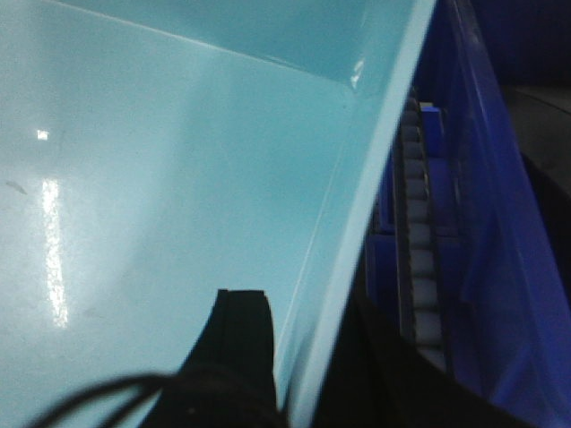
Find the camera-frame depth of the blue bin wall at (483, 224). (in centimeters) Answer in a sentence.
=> The camera is separated from the blue bin wall at (483, 224) by 31.7 cm.
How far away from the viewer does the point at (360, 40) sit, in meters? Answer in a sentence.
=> The distance from the camera to the point at (360, 40) is 0.186 m.
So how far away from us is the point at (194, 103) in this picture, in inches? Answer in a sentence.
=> The point at (194, 103) has a depth from the camera of 7.7 in.
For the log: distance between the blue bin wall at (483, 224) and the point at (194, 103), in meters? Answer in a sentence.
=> The estimated distance from the point at (194, 103) to the blue bin wall at (483, 224) is 0.225 m.
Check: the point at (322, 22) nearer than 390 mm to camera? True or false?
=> true
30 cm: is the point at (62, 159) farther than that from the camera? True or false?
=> false
